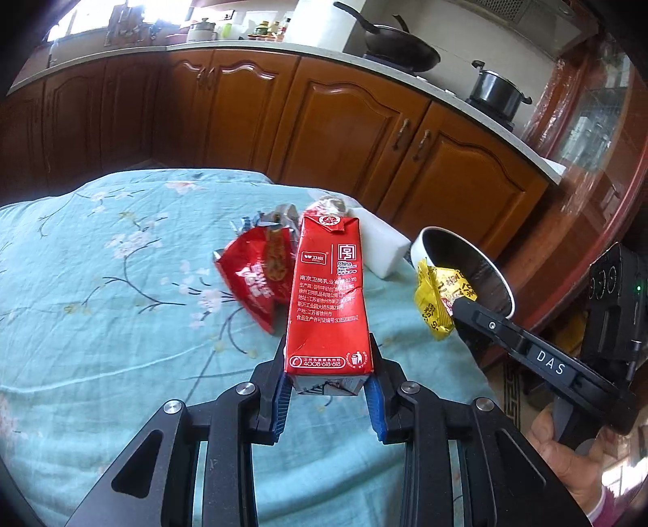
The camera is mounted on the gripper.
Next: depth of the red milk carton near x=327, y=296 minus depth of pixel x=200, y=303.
-11.4 centimetres.
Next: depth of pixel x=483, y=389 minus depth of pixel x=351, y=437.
6.7 centimetres.
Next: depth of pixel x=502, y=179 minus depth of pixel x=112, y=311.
46.3 centimetres.
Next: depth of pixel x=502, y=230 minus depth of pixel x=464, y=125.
13.0 centimetres.
